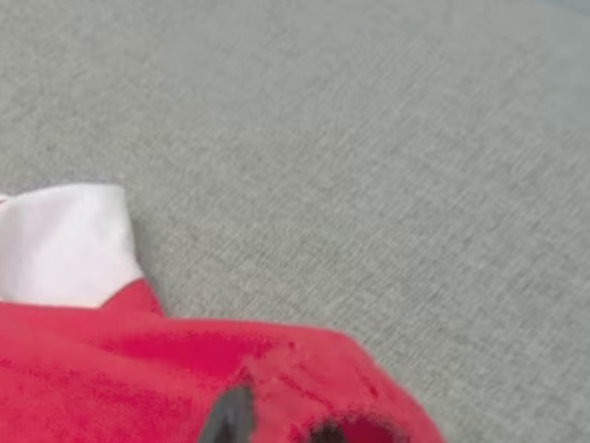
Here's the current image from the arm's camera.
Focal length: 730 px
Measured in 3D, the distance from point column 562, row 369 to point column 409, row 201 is 6 cm.
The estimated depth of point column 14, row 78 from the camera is 26 cm.
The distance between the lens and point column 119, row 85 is 25 cm.
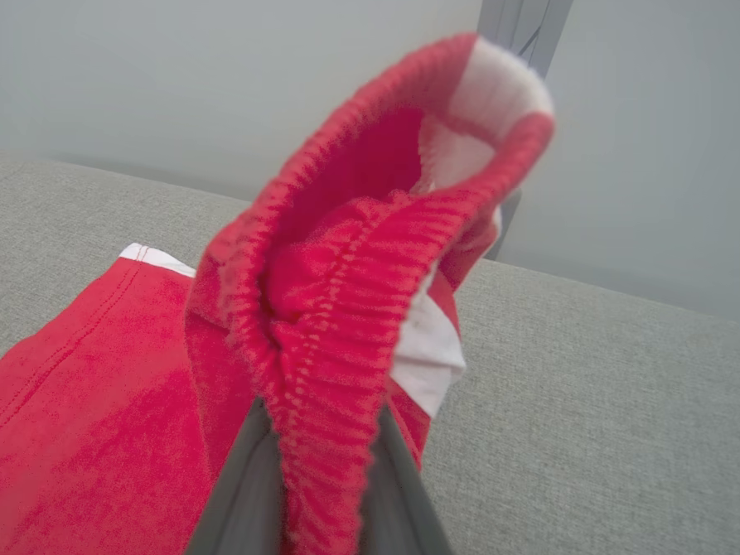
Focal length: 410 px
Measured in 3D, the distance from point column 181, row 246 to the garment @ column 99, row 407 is 12 cm.
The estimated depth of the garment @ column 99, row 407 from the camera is 18 cm.
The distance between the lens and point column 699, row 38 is 36 cm.
